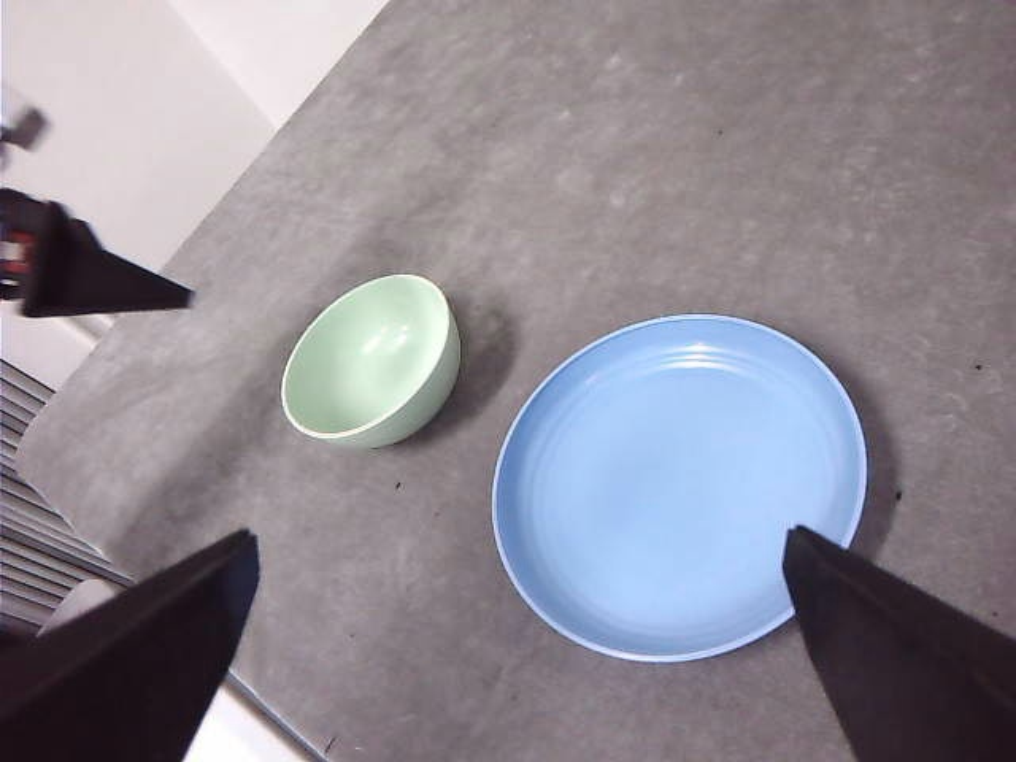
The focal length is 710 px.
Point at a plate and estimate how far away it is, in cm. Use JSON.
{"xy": [680, 484], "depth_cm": 39.5}
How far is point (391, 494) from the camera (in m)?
0.48
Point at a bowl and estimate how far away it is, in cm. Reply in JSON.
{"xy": [372, 361], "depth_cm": 56.6}
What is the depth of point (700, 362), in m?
0.43
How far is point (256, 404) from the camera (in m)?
0.61
